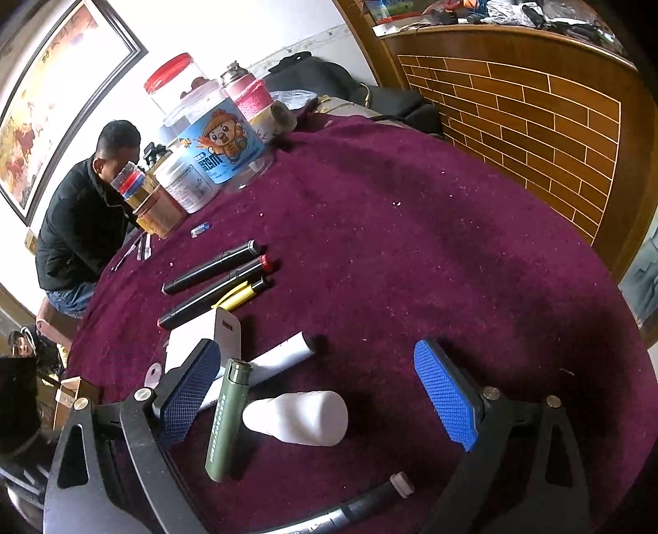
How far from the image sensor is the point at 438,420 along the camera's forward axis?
8.9cm

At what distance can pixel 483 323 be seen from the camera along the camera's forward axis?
0.339 ft

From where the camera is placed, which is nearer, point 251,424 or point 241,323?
point 251,424

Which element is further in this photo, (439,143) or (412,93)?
(412,93)

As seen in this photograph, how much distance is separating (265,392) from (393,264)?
112 mm

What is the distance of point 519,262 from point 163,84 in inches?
16.29

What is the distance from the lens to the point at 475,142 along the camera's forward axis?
26.87 inches

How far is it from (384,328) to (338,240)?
0.269ft

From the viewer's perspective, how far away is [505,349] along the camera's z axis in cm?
9.0

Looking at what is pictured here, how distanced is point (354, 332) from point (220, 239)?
212 millimetres

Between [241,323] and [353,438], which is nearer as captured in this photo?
[353,438]

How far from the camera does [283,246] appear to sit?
0.217 meters

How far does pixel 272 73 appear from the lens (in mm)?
1124

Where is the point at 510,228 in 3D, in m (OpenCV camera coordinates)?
(0.108, -0.023, 0.109)

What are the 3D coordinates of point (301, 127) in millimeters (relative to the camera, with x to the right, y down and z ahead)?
(-24, -245, 389)

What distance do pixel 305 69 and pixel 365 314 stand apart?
1459 millimetres

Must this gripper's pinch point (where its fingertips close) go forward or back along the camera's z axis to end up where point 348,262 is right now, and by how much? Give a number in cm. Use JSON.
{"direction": "forward", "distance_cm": 4.3}

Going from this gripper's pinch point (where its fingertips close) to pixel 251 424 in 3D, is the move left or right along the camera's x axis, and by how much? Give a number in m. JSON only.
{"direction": "left", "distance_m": 0.035}

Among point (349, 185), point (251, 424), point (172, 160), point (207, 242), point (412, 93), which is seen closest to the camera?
point (251, 424)

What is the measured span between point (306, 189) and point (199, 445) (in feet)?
0.823

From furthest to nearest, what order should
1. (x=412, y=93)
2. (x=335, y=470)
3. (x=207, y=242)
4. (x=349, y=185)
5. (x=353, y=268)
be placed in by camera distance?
(x=412, y=93)
(x=207, y=242)
(x=349, y=185)
(x=353, y=268)
(x=335, y=470)

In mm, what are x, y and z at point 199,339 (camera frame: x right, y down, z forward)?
(-79, 48, 155)

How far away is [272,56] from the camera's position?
110.5 cm

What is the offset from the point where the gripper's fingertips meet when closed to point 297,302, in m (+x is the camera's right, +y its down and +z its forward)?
(-0.014, -0.014, 0.043)

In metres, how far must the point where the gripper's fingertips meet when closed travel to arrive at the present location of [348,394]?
0.034

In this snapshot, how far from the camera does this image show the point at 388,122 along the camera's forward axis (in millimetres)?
265

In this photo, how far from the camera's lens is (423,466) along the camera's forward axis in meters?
0.079
